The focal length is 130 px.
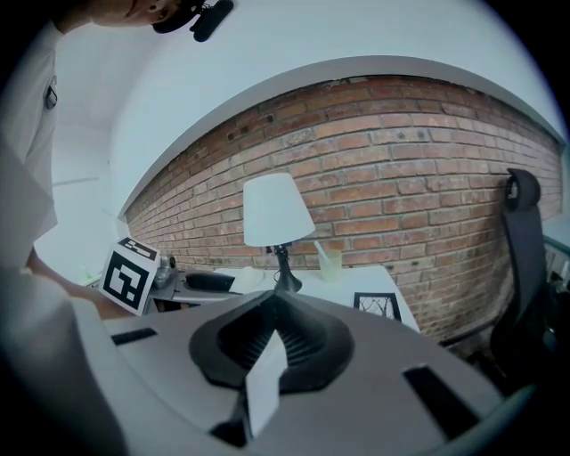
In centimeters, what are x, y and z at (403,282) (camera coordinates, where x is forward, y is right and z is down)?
(39.6, 47.1, 21.7)

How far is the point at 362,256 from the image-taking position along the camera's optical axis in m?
0.44

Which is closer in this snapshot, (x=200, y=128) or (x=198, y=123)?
(x=198, y=123)

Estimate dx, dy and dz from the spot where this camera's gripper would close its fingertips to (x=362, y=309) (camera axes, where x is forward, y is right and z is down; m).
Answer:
(0.154, 0.196, 0.142)

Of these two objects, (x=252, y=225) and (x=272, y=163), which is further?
(x=272, y=163)

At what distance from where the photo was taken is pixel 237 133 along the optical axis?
0.48 meters

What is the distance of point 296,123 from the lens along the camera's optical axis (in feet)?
1.33

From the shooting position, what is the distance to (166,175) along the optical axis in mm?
715

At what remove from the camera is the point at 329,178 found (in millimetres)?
419

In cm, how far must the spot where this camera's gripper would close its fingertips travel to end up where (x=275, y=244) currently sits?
19.5

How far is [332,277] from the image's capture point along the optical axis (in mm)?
397

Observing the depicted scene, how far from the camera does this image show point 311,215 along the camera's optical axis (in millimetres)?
469

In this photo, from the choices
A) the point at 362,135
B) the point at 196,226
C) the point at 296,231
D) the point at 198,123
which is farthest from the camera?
the point at 196,226

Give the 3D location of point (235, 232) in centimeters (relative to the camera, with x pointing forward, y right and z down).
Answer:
(60.3, -21.5, 2.7)

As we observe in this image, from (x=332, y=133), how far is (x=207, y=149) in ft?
1.83

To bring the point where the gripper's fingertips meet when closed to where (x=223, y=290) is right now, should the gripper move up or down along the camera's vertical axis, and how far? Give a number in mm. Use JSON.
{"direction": "down", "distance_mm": 61}

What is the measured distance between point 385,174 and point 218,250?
797 mm

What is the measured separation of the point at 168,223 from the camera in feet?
2.66

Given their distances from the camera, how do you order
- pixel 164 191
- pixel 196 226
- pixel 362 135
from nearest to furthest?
pixel 362 135, pixel 196 226, pixel 164 191

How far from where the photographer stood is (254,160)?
0.49 m

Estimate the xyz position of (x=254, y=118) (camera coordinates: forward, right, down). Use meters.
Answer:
(0.446, -0.110, -0.432)

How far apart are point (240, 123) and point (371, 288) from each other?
76.6 cm

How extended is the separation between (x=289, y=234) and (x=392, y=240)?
0.38m

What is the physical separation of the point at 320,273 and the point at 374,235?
0.24m

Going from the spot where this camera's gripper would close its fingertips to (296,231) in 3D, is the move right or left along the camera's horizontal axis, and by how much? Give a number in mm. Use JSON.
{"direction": "right", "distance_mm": 40}

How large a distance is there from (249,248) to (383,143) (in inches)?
25.62

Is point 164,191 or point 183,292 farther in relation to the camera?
point 164,191
